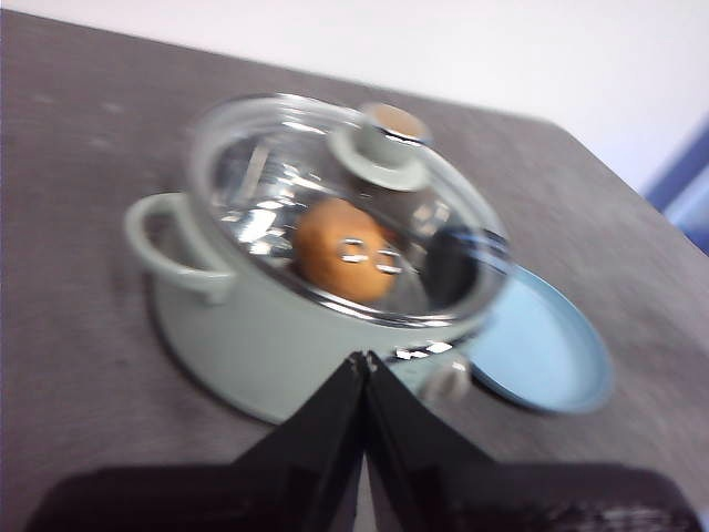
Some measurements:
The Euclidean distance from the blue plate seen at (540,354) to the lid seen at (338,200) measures 10.7 in.
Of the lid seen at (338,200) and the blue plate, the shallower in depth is the lid.
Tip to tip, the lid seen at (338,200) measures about 9.3 in.
